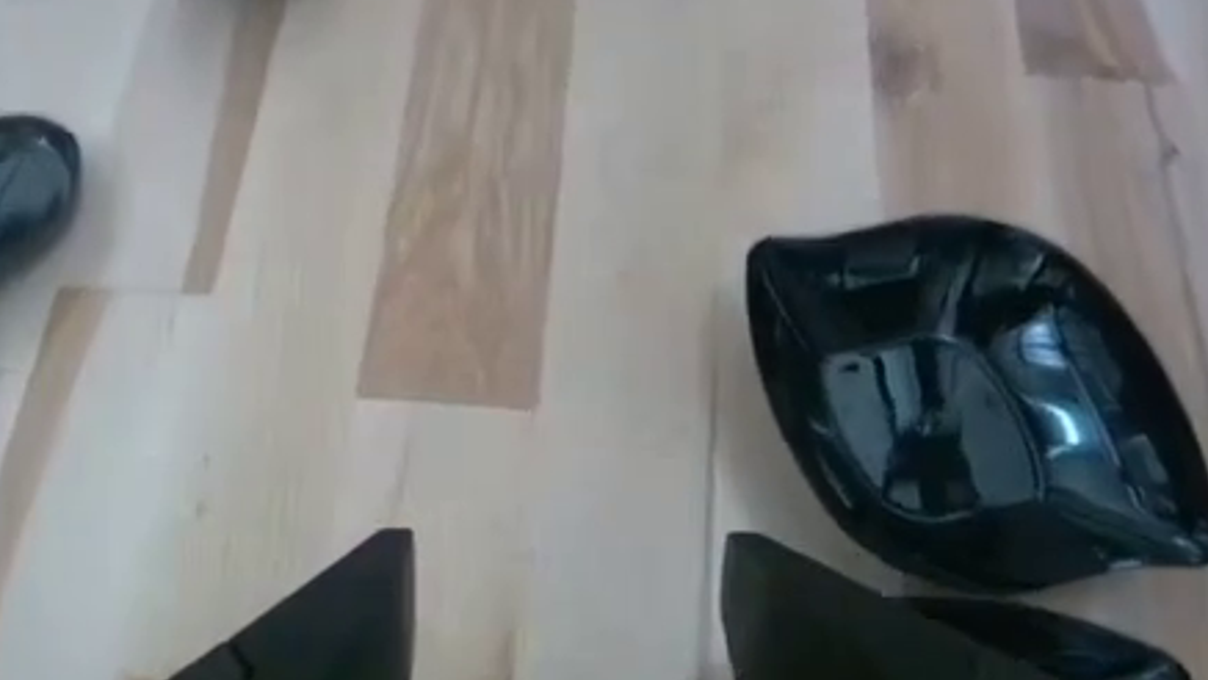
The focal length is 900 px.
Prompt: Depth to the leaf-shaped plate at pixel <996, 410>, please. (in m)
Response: about 0.196 m

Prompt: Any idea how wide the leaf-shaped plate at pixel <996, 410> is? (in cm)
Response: about 8.5 cm

